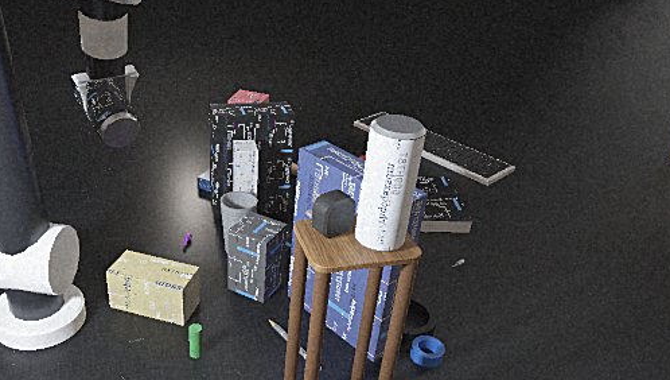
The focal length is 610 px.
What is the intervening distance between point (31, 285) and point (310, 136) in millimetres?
927

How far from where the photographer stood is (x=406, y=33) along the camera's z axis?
2.675 m

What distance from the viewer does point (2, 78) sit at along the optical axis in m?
0.699

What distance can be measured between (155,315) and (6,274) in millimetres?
233

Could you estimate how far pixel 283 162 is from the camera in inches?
48.32

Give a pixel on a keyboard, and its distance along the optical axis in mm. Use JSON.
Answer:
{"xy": [455, 155], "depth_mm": 1582}

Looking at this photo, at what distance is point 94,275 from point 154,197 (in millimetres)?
283

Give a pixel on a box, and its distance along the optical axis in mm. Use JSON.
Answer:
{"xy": [271, 143], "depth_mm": 1198}

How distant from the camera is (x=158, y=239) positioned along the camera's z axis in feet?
3.778

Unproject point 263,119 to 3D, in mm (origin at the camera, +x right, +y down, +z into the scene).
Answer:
(-140, -133, 1168)

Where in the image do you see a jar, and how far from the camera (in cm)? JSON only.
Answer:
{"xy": [109, 113], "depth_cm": 106.6}

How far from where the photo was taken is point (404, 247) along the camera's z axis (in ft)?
2.119

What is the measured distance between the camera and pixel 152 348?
90.0cm

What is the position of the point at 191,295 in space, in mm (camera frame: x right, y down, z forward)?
(-232, 171, 960)

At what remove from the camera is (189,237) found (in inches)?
45.35

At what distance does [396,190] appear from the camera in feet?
1.948
